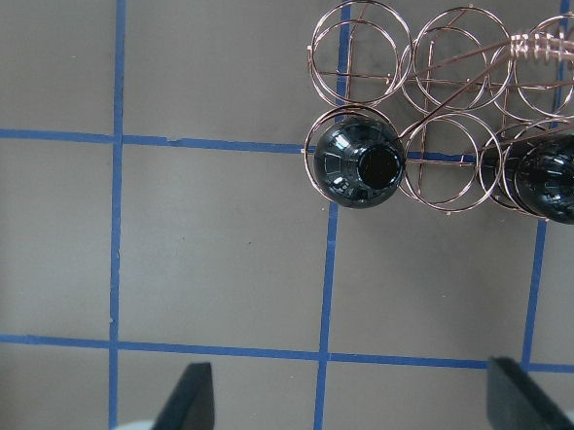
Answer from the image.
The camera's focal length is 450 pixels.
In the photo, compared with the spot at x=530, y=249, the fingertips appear lower.
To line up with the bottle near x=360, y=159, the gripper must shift right.
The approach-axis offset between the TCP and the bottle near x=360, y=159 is 0.095 metres.
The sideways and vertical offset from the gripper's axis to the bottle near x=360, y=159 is 0.014 metres to the right and 0.075 metres up.
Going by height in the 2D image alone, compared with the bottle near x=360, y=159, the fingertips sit lower.
